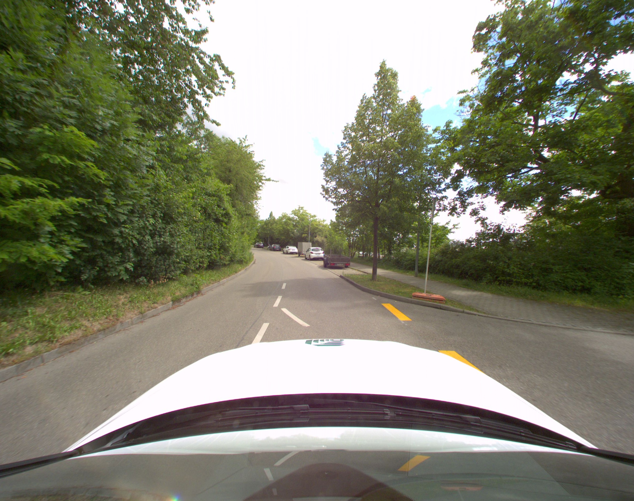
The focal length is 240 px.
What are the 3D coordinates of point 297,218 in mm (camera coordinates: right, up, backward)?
(-5308, 6697, -53094)

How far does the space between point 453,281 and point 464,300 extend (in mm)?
3526

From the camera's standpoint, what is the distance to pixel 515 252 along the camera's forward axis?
30.1 feet

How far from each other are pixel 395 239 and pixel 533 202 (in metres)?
9.50

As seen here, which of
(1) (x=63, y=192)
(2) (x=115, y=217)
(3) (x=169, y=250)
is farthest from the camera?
(3) (x=169, y=250)

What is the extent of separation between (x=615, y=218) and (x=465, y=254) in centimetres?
486

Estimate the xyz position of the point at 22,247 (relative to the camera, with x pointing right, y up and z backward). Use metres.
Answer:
(-4.42, 0.02, -3.51)

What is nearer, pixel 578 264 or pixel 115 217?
pixel 115 217

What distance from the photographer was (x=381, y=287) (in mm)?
8773

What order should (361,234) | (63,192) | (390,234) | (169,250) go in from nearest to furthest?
(63,192) → (169,250) → (390,234) → (361,234)

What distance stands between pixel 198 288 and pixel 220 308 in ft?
8.19

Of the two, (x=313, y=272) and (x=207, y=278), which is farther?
(x=313, y=272)

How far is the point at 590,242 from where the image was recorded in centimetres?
828

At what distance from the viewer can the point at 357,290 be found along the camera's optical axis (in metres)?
8.78

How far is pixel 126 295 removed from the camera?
5.70 metres

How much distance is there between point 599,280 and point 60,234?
549 inches

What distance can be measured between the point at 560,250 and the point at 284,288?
401 inches

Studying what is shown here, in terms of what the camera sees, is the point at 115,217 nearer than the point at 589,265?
Yes

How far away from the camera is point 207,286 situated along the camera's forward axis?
29.6ft

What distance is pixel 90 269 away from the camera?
16.5 ft

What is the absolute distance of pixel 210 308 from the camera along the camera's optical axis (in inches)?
249

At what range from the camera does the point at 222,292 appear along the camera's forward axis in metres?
8.56

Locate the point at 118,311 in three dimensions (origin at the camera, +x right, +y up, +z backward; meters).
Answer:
(-4.23, -1.28, -4.94)
